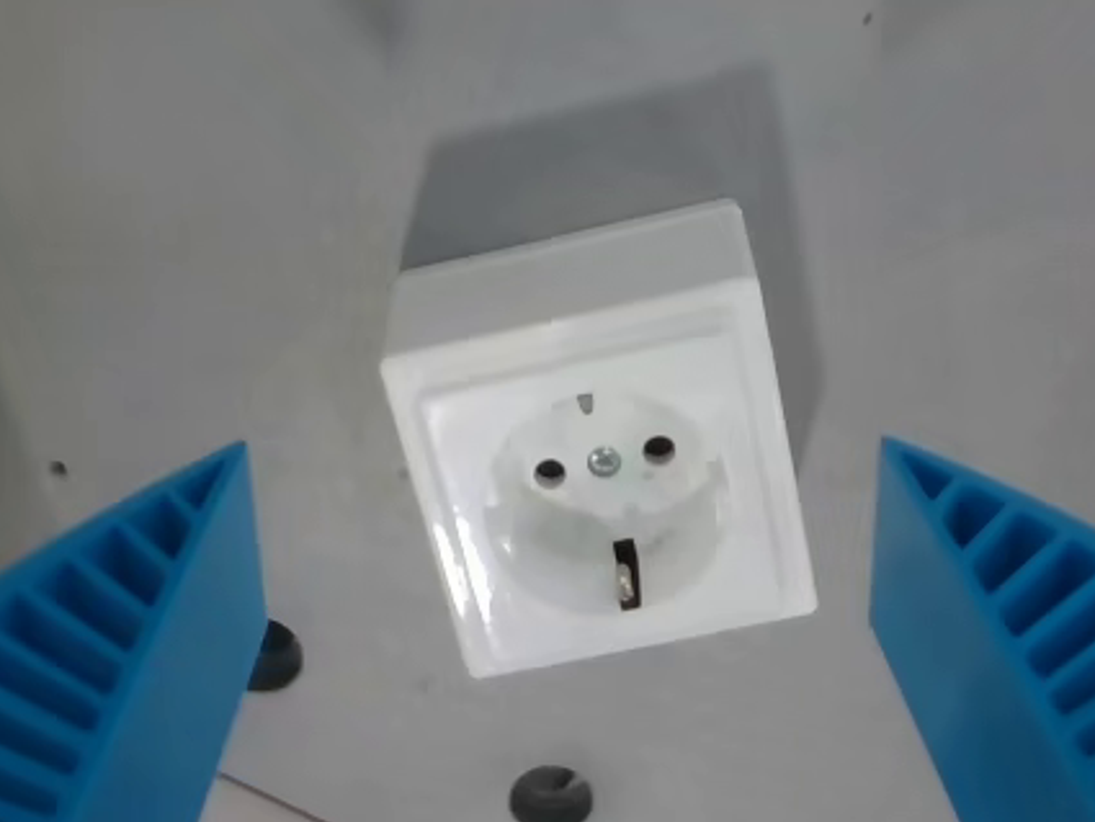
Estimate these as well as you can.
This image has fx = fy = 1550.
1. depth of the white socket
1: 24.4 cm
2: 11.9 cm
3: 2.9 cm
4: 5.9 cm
1
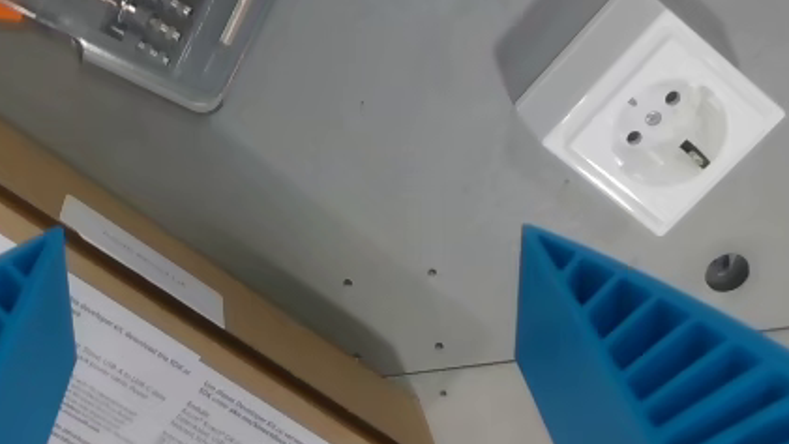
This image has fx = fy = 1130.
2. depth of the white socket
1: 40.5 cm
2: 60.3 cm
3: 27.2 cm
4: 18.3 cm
1
